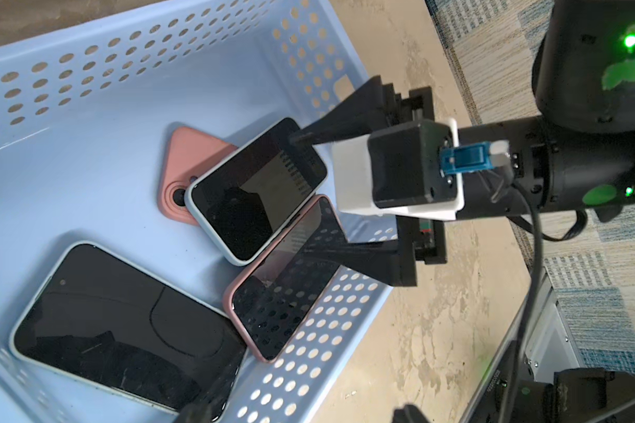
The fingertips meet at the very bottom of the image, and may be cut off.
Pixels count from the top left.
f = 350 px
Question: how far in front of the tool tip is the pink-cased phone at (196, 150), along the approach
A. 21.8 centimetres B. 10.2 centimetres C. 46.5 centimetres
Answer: A

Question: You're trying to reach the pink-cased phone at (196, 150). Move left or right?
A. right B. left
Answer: B

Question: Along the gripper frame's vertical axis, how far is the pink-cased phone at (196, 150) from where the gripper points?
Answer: 0.8 centimetres up

